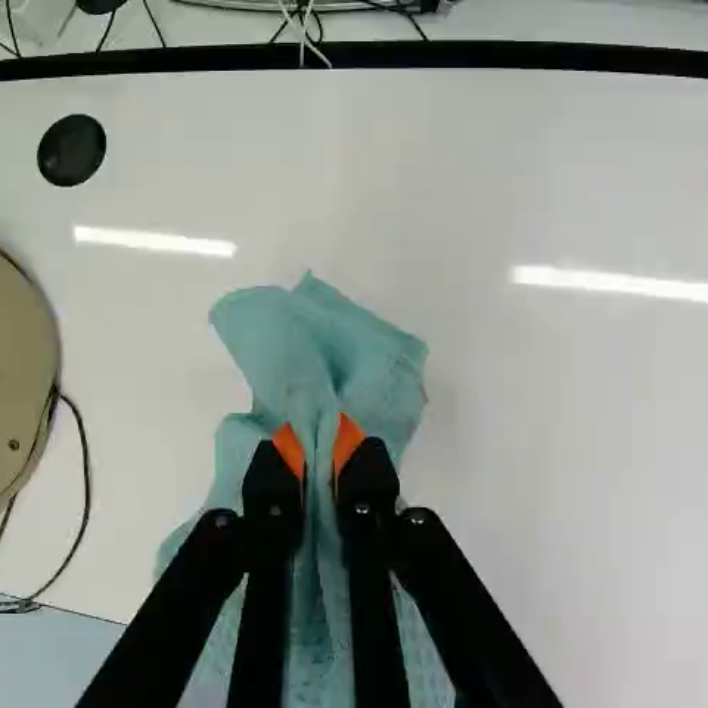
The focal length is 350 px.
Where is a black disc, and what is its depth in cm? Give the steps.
Pixel: (71, 151)
Endpoints: (44, 177), (98, 124)
Apparent span = √((98 − 44)² + (177 − 124)²) = 76 px
True span ≈ 8.7 cm
Depth = focal length × true span / apparent span = 350 × 8.7 / 76 = 40.1 cm
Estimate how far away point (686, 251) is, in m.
0.313
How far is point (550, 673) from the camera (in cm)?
29.7
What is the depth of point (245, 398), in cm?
35.2
